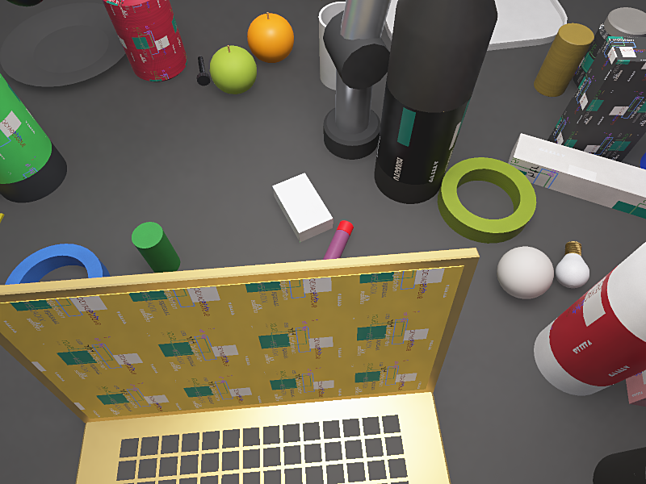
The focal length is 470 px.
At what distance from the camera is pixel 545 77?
66.0 centimetres

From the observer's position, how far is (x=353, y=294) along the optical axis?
12.75 inches

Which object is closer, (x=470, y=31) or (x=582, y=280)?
(x=470, y=31)

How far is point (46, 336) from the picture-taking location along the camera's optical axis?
333 mm

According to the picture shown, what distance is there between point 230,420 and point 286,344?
135 millimetres

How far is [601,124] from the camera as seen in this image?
553 millimetres

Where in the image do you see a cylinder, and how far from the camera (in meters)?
[156,248], 0.488 meters

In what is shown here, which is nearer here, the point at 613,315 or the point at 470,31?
the point at 613,315

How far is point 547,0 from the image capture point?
79.0 centimetres

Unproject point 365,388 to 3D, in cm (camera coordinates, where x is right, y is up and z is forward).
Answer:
(4.0, -13.8, 43.9)

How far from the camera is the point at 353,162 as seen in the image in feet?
2.037

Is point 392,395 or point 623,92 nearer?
point 392,395

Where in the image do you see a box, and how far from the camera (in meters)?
(608, 102), 0.525 meters

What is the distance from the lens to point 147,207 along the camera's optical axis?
588mm

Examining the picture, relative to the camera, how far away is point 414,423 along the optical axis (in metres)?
0.444

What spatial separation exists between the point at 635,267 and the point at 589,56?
445 mm

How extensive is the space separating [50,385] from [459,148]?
0.538 metres

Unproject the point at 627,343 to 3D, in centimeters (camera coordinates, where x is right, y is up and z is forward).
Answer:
(23.1, -7.7, 35.4)

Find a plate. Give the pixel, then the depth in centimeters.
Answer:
(61, 46), 74.3 centimeters

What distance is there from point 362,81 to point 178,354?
1.128 feet
